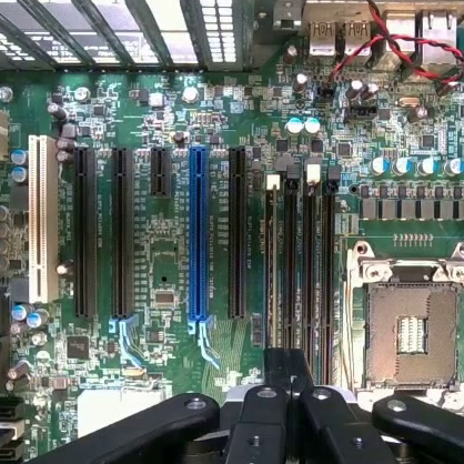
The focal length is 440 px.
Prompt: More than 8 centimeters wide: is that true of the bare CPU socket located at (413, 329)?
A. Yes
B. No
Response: B

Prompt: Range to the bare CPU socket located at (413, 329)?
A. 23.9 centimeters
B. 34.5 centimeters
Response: A

